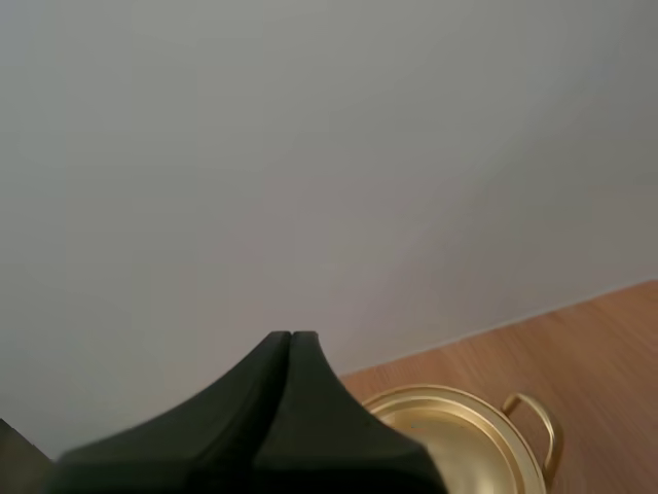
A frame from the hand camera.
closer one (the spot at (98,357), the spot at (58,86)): The spot at (58,86)
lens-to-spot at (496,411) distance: 31.0 centimeters
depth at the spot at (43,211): 34.7 centimeters
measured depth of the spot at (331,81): 32.0 centimeters
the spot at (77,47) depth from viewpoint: 28.6 centimeters
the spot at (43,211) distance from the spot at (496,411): 41.5 centimeters
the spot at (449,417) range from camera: 32.8 centimeters
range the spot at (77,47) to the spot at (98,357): 31.5 centimeters
